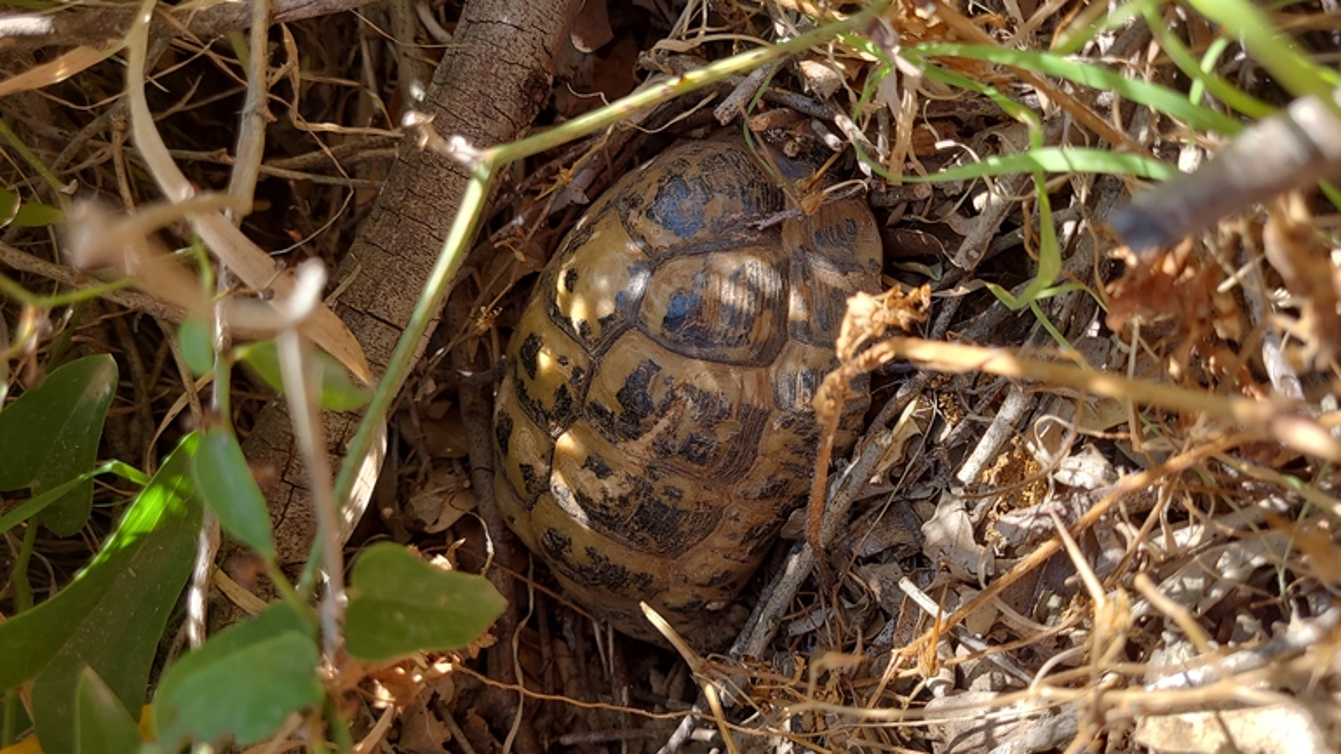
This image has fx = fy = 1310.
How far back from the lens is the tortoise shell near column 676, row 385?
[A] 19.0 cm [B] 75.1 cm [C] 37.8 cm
[C]
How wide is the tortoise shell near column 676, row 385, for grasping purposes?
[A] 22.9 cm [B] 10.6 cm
[B]
